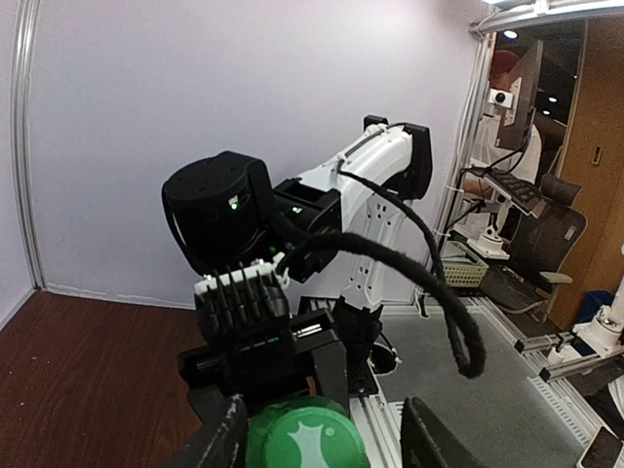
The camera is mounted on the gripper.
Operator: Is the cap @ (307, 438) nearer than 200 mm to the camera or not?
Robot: Yes
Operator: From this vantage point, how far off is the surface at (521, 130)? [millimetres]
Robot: 539 mm
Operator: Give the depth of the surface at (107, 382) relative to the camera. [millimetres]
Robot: 441 mm
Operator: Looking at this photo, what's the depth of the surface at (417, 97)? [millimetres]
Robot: 641 mm
